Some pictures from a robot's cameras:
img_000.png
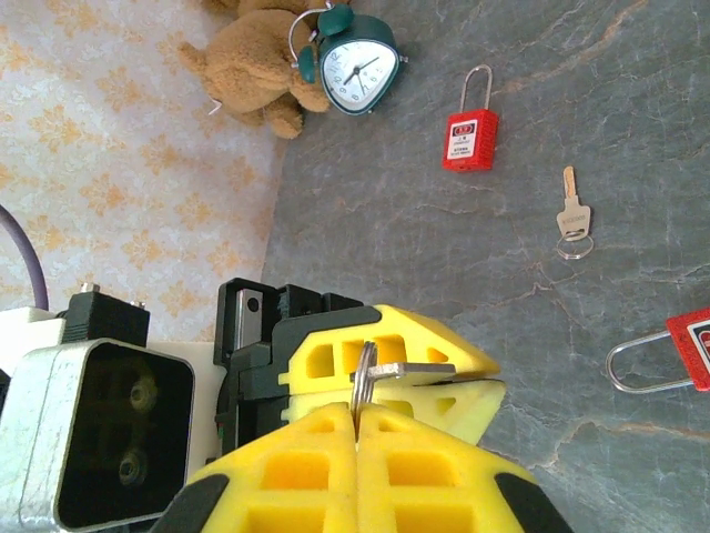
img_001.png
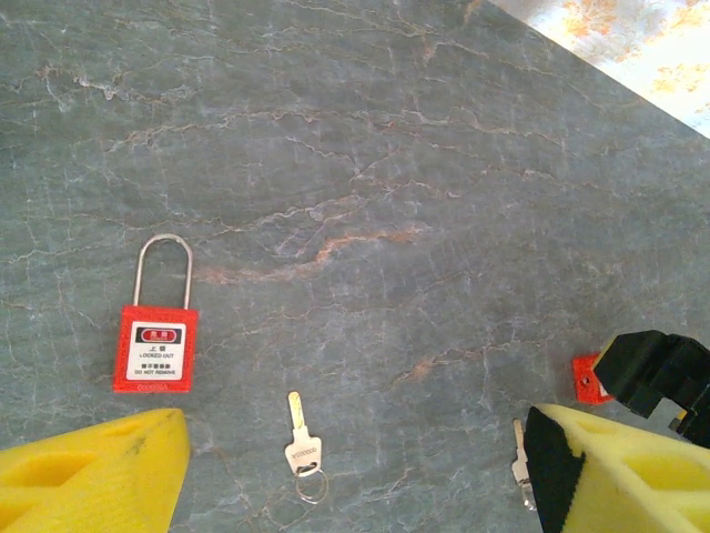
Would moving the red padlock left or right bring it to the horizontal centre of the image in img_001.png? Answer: right
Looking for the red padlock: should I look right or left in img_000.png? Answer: right
